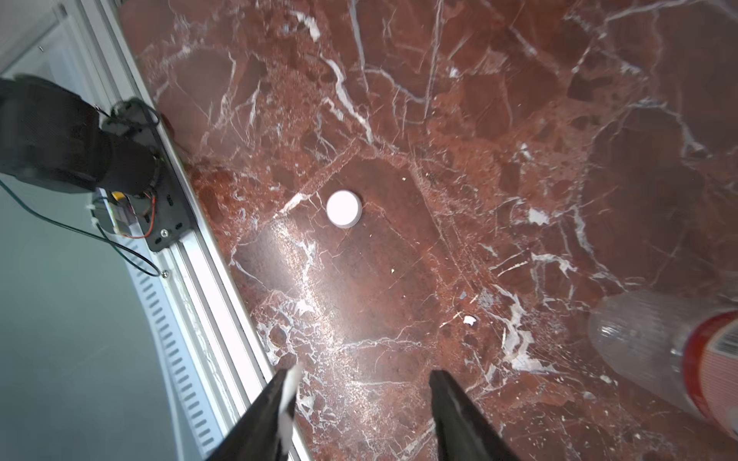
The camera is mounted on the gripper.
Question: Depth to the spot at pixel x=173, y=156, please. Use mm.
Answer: 353 mm

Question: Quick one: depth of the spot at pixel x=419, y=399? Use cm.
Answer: 27.8 cm

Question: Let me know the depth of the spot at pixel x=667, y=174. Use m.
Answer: 0.248 m

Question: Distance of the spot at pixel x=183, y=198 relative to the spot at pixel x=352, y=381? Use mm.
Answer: 303 mm

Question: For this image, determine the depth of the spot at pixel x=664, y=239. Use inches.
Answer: 9.7 in

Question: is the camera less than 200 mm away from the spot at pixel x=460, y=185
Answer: no

